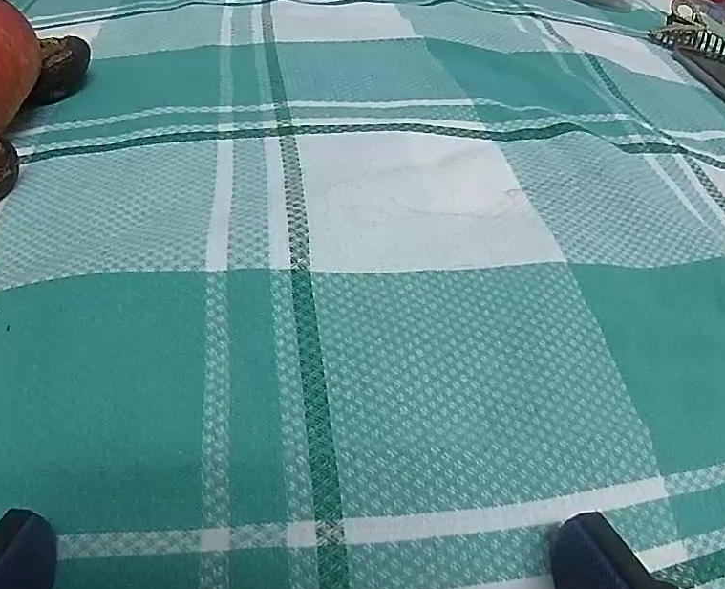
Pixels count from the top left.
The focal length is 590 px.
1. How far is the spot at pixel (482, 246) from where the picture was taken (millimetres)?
174
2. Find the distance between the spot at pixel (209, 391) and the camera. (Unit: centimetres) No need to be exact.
13
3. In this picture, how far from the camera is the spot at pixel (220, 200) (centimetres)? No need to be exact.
18
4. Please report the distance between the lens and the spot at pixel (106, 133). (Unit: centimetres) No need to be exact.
21
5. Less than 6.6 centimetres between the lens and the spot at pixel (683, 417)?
no
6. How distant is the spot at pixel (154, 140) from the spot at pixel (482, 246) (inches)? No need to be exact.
5
